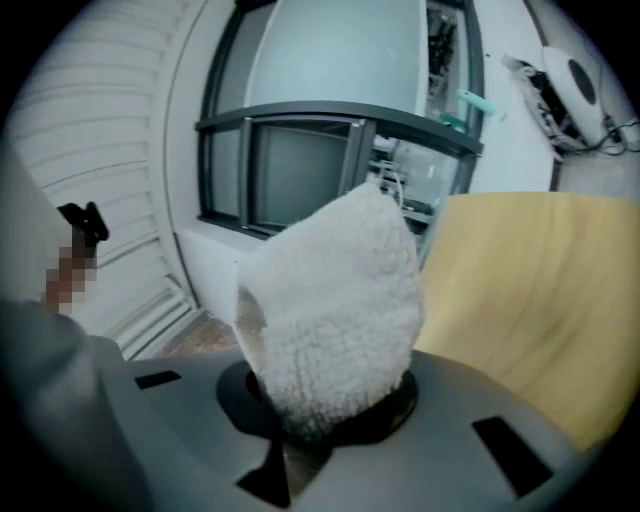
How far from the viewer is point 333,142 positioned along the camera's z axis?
91.4cm

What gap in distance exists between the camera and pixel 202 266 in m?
1.157

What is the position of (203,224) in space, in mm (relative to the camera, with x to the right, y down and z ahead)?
(-1084, -295, 1173)

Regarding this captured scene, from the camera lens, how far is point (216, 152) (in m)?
1.109

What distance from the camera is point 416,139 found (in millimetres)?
682

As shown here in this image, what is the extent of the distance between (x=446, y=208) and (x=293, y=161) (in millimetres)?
1069

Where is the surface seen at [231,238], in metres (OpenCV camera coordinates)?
(-0.687, -0.138, 1.055)

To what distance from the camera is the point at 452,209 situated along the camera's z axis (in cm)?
31.9

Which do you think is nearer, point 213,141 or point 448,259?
point 448,259

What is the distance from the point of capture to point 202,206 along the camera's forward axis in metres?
1.290

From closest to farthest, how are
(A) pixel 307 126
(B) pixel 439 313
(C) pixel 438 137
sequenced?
1. (B) pixel 439 313
2. (C) pixel 438 137
3. (A) pixel 307 126

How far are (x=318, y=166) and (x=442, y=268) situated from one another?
103.1 cm

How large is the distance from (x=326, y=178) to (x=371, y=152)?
0.404m

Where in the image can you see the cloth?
[335, 310]

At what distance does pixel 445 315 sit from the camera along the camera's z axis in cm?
26.4

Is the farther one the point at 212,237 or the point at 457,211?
the point at 212,237

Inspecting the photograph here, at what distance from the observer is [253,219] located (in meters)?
1.244

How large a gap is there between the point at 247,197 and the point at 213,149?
2.412ft
